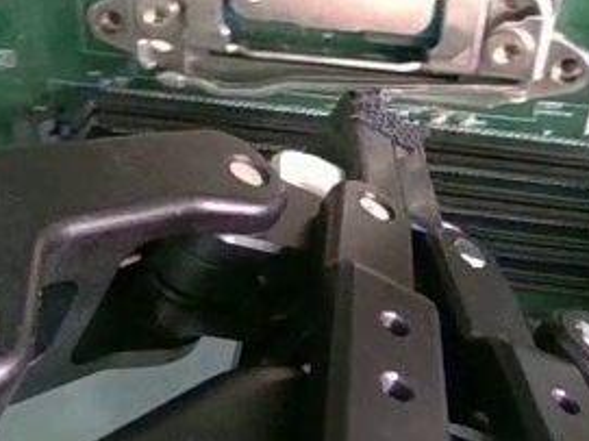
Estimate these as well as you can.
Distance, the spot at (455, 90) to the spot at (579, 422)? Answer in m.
roughly 0.093 m
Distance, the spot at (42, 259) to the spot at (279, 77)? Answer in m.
roughly 0.102 m
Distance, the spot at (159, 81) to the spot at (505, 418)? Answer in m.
roughly 0.118 m
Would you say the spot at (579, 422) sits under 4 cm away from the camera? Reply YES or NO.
NO
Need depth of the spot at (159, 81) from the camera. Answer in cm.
roughly 18.6 cm
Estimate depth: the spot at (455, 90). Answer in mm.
roughly 172 mm
